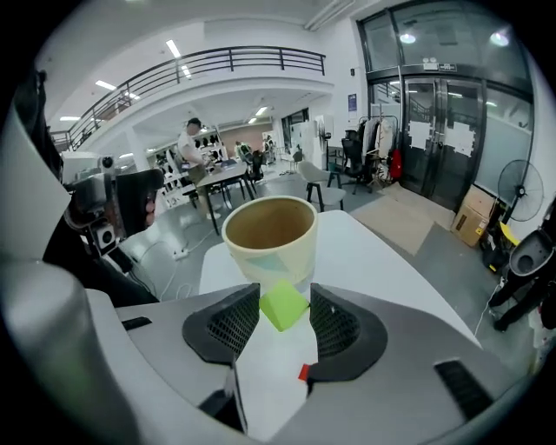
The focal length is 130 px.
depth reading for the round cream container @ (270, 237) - 0.36 metres
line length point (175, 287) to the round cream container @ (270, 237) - 1.51 metres
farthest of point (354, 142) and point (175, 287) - point (354, 142)
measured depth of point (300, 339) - 0.21 metres
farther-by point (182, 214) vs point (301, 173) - 1.19 metres
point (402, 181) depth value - 2.34 metres
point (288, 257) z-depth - 0.19 metres
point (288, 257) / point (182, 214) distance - 3.33 metres
